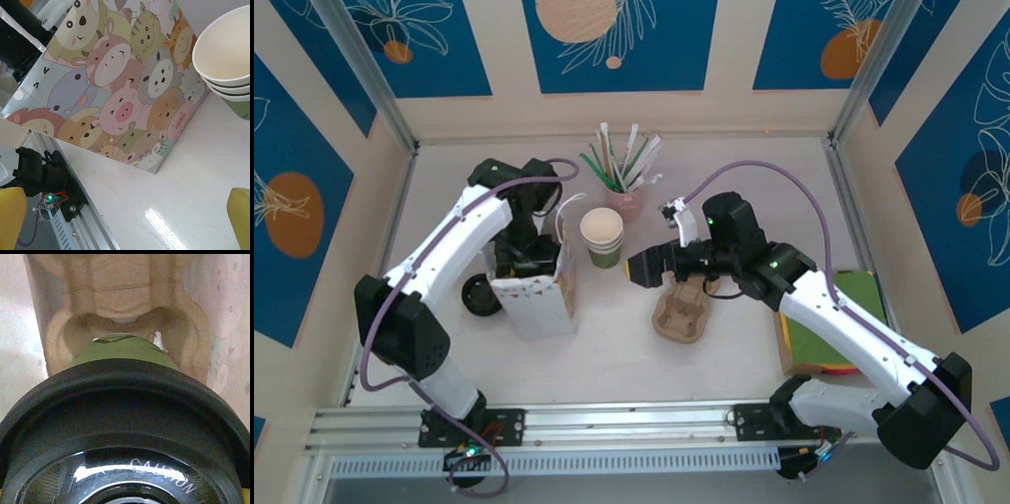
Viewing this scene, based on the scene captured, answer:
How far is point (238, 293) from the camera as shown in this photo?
16.4cm

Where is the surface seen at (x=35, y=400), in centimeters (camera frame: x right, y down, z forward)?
(-2.3, 0.6, 7.6)

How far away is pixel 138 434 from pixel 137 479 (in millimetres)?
13

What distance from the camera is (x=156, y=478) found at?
2.75 inches

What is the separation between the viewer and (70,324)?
190 millimetres

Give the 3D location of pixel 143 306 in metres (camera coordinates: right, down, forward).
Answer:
(0.011, -0.045, 0.188)

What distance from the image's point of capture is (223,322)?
18.5cm

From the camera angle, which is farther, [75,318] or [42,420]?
[75,318]

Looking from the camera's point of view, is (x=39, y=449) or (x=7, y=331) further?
(x=7, y=331)

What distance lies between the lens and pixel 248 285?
15.1 centimetres

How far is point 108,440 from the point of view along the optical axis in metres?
0.065

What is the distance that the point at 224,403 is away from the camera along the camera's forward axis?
8.2 centimetres

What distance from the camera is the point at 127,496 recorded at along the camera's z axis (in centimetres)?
7.0

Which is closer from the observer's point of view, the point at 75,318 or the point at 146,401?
the point at 146,401

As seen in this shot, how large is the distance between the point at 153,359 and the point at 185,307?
0.332 feet

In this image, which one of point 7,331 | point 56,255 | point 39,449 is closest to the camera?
point 39,449

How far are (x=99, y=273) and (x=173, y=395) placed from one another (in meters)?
0.125

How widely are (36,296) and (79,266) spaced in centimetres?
3.2

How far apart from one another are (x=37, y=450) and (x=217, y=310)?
0.523ft

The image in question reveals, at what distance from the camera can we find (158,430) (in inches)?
2.67

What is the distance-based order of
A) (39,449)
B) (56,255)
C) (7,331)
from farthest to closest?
(56,255) > (7,331) > (39,449)

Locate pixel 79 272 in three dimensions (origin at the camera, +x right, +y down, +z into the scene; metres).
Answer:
(-0.027, -0.064, 0.179)

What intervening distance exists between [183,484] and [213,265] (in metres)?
0.160
